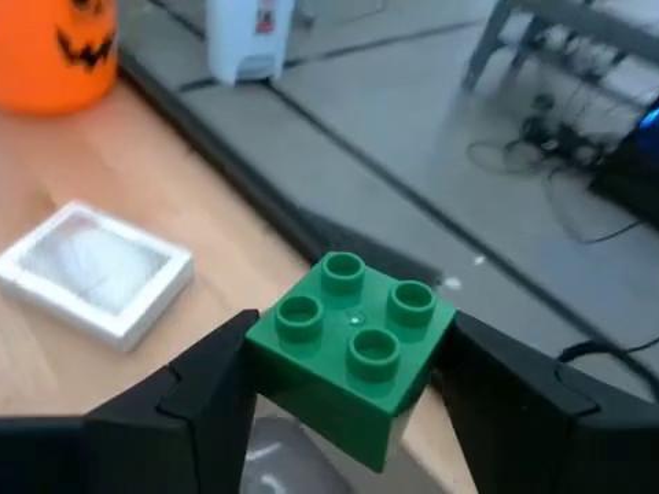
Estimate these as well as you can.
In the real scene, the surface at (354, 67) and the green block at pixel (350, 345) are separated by 258.7 centimetres, point to point.
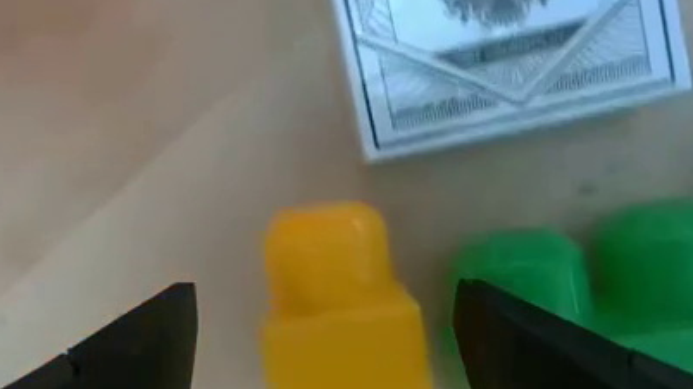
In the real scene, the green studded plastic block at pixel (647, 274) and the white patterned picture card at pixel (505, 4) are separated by 6.0 centimetres, point to point.
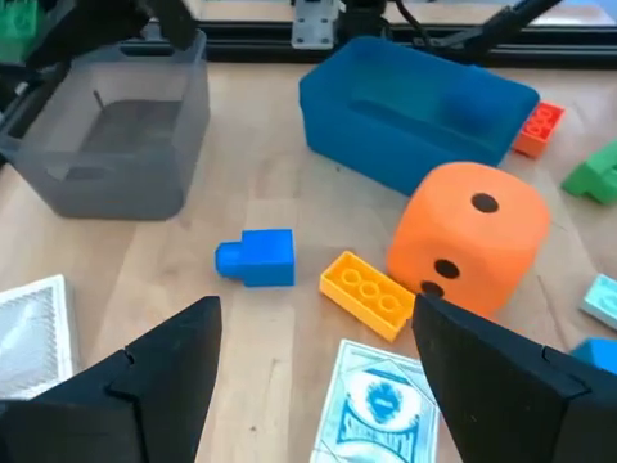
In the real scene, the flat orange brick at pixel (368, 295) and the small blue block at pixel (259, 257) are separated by 8.3 centimetres, point to point.
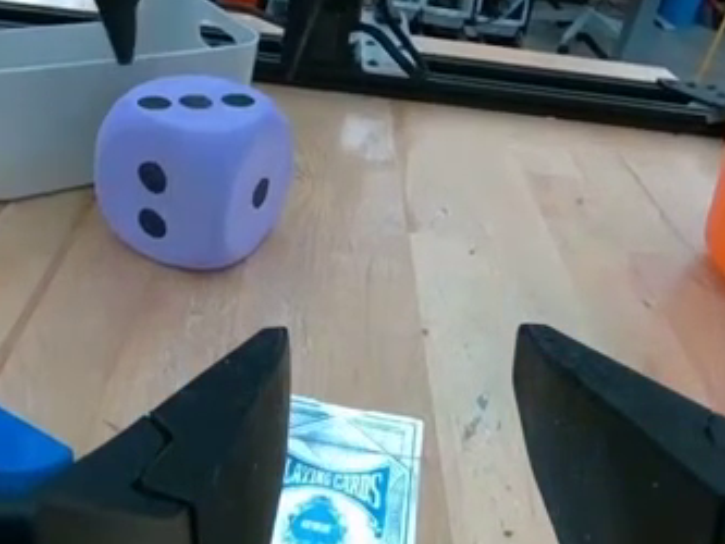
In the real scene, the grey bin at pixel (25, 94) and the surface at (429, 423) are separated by 26.4 centimetres, point to point.
